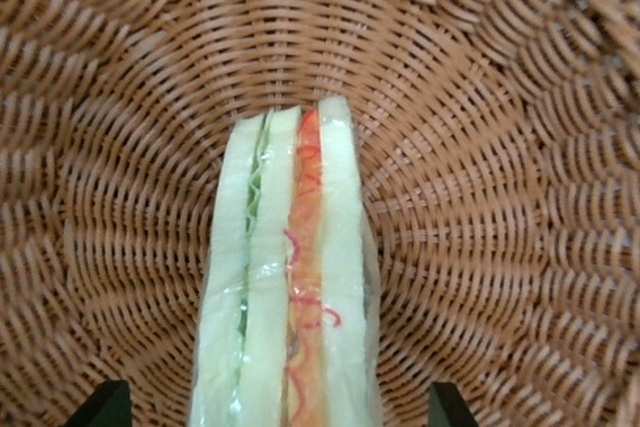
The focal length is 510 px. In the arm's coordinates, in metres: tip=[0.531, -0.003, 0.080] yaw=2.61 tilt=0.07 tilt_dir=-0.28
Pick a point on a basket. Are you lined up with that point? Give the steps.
Basket: at (529, 167)
Where the gripper would land: (283, 389)
Error right in the picture ≈ 0.095 m
Error up in the picture ≈ 0.067 m
Picture right, in the arm's axes = (cos(yaw), sin(yaw)) = (cos(2.61), sin(2.61)) = (-0.862, 0.507)
Picture up, in the arm's axes = (-sin(yaw), cos(yaw)) = (-0.507, -0.862)
Move = error right × picture right + error up × picture up = 0.095 × (-0.862, 0.507) + 0.067 × (-0.507, -0.862) = (-0.116, -0.010) m
Goal = tip + move = (0.531, -0.003) + (-0.116, -0.010) = (0.415, -0.013) m
Distance to move = √((-0.116)² + (-0.010)²) = 0.116 m
Lined up (within 0.02 m)? 0.116 ≥ 0.02, so no
